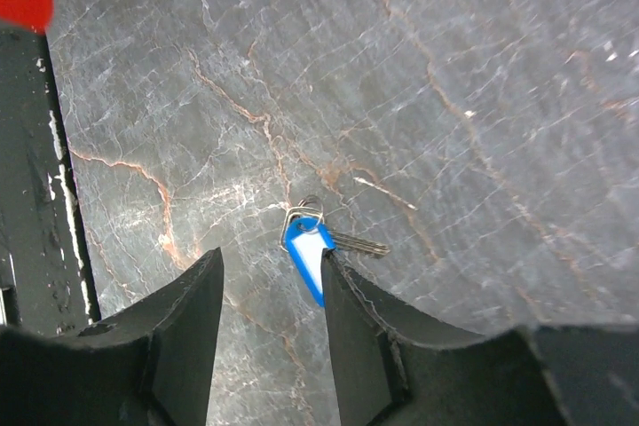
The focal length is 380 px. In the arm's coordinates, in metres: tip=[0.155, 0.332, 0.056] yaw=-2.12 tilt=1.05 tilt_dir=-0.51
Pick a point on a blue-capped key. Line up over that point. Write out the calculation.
Blue-capped key: at (307, 240)
Where the gripper would land: (279, 261)
Gap right in the picture ≈ 0.014 m
Gap up in the picture ≈ 0.010 m
Picture right, in the arm's axes = (cos(yaw), sin(yaw)) = (cos(-2.12), sin(-2.12)) = (-0.522, -0.853)
Picture up, in the arm's axes = (-sin(yaw), cos(yaw)) = (0.853, -0.522)
Move = gap right × picture right + gap up × picture up = 0.014 × (-0.522, -0.853) + 0.010 × (0.853, -0.522) = (0.001, -0.017) m
New position = tip + move = (0.155, 0.332) + (0.001, -0.017) = (0.156, 0.315) m
Distance to move = √(0.001² + (-0.017)²) = 0.017 m
Lined up before the move (within 0.02 m)? 0.017 < 0.02, so yes
